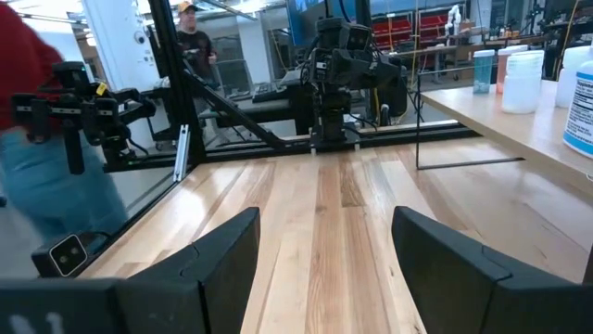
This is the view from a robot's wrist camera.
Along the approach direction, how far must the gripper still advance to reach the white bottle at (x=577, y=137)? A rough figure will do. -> About 0.12 metres along the axis.
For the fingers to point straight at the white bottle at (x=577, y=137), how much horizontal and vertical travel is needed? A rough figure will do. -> Just 0.19 metres to the right and 0.00 metres up.
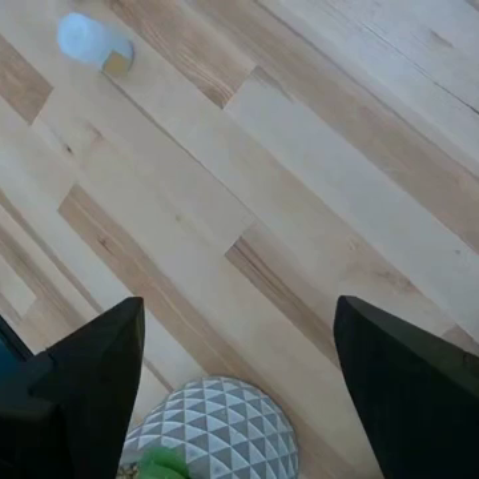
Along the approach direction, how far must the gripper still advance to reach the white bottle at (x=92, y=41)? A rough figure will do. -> About 0.26 metres along the axis.
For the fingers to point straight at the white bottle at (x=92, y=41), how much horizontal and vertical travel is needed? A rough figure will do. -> Just 0.09 metres to the left and 0.08 metres up.
